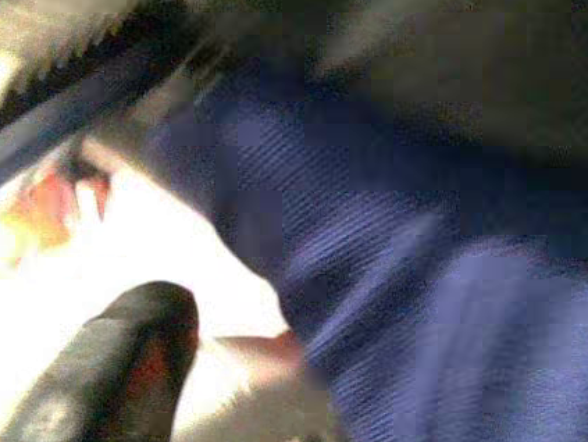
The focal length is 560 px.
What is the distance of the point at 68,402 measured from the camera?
0.07 metres

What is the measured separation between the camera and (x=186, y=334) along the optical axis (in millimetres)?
89

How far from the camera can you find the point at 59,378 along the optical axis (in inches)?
2.66

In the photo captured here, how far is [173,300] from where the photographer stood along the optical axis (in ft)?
0.29

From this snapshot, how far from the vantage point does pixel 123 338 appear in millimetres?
75
